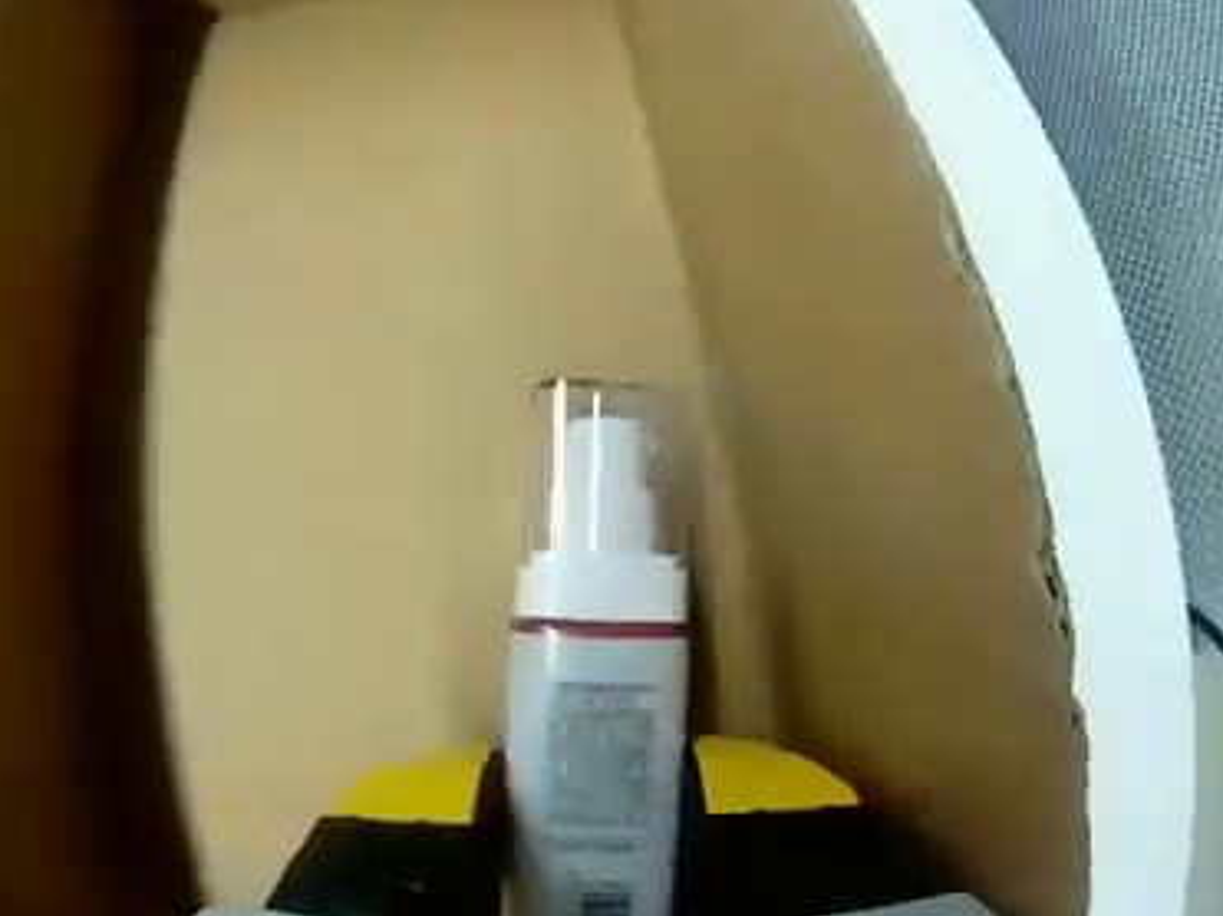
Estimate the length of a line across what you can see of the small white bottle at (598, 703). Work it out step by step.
True span: about 2.7 cm
Edges: (509, 703), (684, 703)
Span in pixels = 684 - 509 = 175 px
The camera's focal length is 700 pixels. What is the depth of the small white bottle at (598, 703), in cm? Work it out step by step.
Depth = focal length * true span / span in pixels = 700 * 2.7 / 175 = 10.8 cm
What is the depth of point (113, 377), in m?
0.14
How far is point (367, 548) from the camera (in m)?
0.13
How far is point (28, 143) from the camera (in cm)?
10.7
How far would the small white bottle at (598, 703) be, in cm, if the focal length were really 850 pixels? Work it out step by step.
Depth = focal length * true span / span in pixels = 850 * 2.7 / 175 = 13.1 cm
